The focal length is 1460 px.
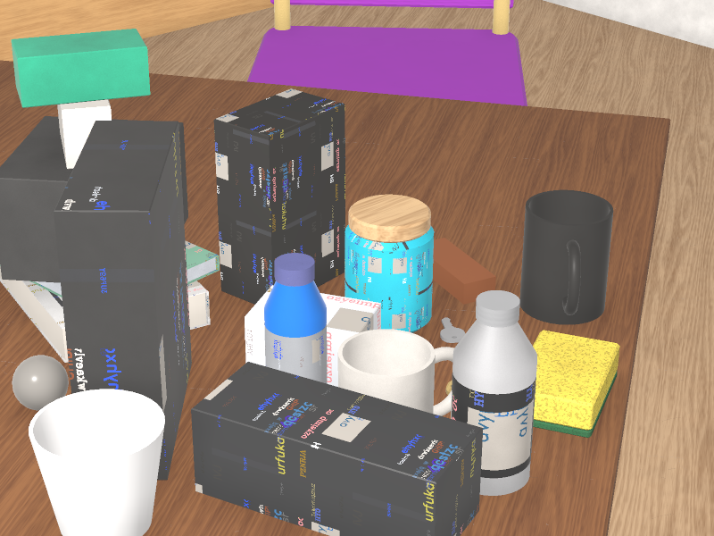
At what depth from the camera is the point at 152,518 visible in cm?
101.2

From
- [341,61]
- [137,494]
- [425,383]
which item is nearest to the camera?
[137,494]

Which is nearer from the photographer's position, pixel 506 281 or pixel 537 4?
pixel 506 281

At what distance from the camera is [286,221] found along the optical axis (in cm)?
126.0

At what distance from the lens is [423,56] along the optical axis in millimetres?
2416

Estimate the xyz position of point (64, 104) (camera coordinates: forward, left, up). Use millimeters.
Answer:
(1192, 239, 133)

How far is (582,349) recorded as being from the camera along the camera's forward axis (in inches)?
45.82

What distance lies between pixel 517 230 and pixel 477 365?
45.4 cm

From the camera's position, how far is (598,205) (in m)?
1.275

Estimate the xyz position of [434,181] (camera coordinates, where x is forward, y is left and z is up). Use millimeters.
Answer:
(1542, -82, 91)

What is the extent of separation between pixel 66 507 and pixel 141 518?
0.169 ft

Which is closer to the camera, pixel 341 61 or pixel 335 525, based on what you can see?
pixel 335 525

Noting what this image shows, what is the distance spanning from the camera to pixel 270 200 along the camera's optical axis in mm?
1234

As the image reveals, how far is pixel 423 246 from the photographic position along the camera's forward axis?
1.211 m

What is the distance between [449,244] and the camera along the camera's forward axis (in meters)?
1.360

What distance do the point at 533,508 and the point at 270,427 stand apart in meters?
0.195

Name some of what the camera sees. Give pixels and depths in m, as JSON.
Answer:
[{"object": "mug", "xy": [566, 256], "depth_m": 1.234}]

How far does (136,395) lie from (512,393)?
0.850ft
